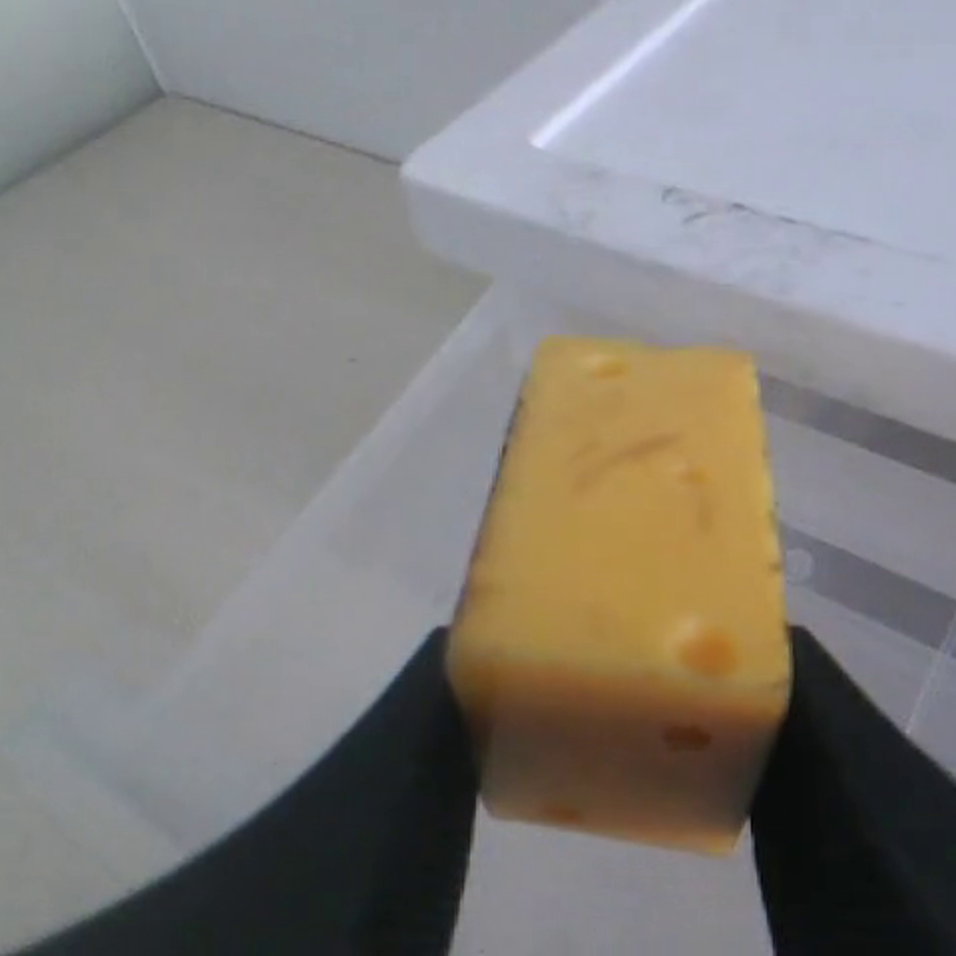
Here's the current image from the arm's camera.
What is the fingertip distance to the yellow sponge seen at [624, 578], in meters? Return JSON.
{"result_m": 0.027}
